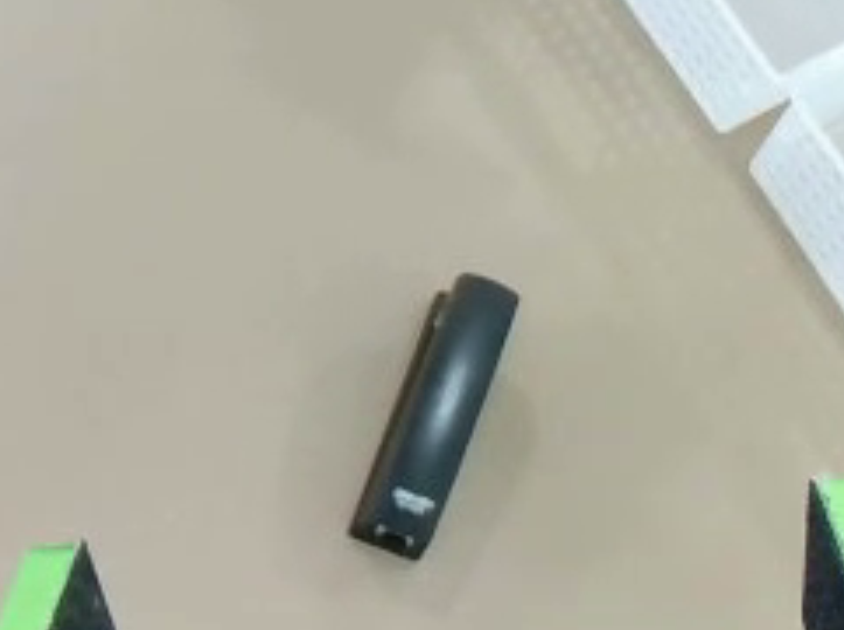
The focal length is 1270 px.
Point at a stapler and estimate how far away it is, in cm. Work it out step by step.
Location: (432, 414)
Edges: (385, 551), (484, 278)
Size in pixels = √((484 - 385)² + (551 - 278)²) = 290 px
Real size ≈ 12.0 cm
Distance = focal length × real size / size in pixels = 1270 × 12.0 / 290 = 52.6 cm
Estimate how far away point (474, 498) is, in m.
0.540
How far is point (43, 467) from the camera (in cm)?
51.2
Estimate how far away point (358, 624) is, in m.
0.508
